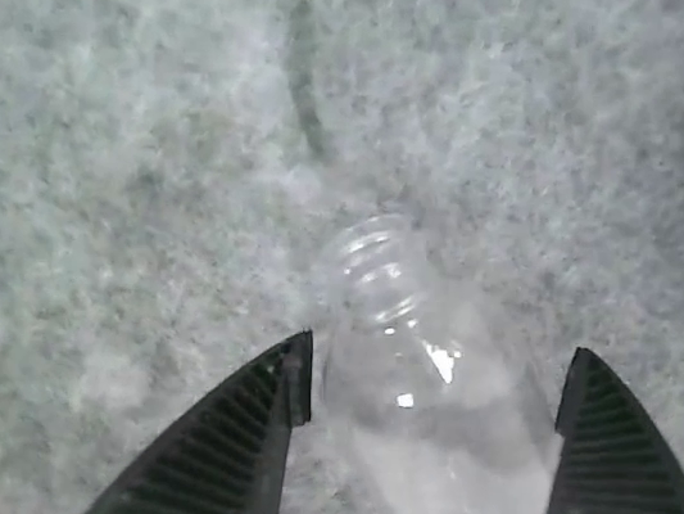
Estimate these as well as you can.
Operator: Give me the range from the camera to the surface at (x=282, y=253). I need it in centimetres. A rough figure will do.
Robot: 13 cm.
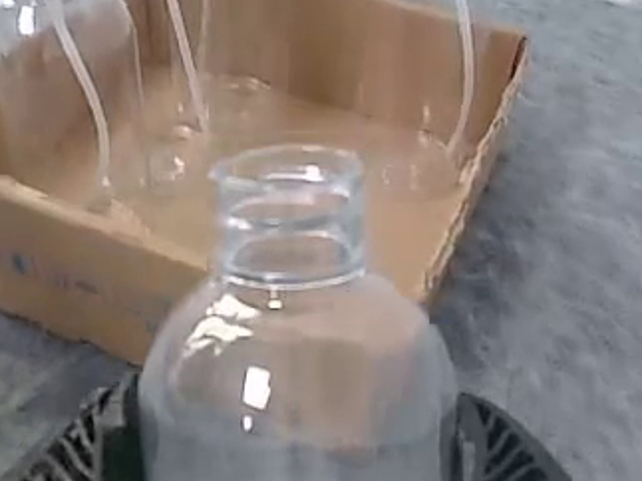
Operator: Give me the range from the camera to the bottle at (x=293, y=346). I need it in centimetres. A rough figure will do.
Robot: 12 cm.
